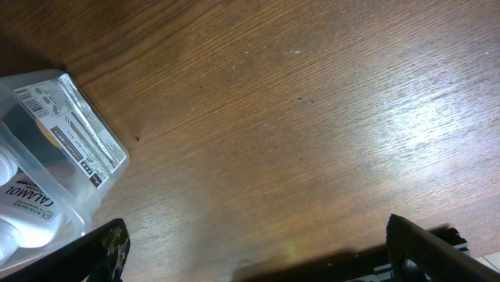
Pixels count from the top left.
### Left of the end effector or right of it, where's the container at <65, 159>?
left

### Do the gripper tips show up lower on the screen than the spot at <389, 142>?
yes

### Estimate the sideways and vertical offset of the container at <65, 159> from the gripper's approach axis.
left by 0.138m; down by 0.021m

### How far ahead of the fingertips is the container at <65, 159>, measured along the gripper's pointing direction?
0.094m

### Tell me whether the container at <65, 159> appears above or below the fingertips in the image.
above

